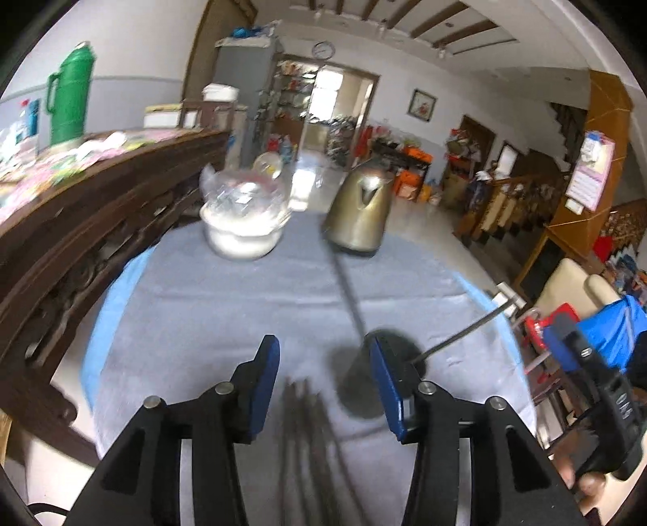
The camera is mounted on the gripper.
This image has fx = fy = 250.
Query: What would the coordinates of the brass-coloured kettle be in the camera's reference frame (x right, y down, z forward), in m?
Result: (0.075, -0.131, 0.550)
